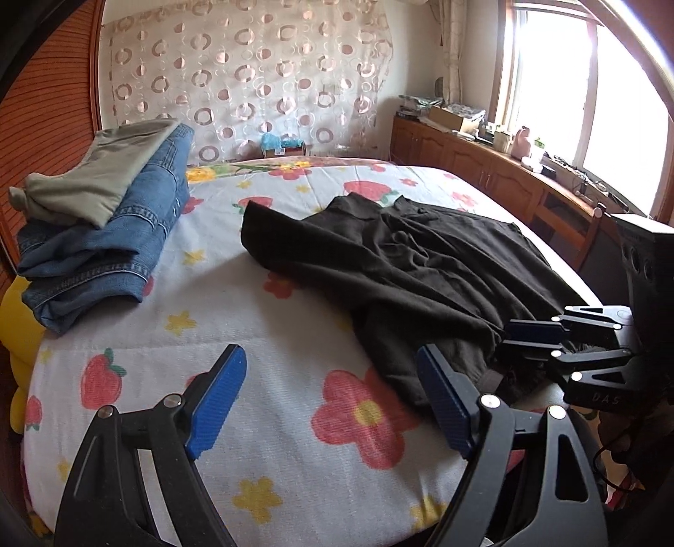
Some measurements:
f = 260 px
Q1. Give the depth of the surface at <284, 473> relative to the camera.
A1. The depth of the surface at <284, 473> is 0.109 m.

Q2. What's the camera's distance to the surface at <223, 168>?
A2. Relative to the camera, the surface at <223, 168> sits at a depth of 1.178 m.

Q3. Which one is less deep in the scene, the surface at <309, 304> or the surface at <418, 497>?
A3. Of the surface at <309, 304> and the surface at <418, 497>, the one in front from the camera's view is the surface at <418, 497>.

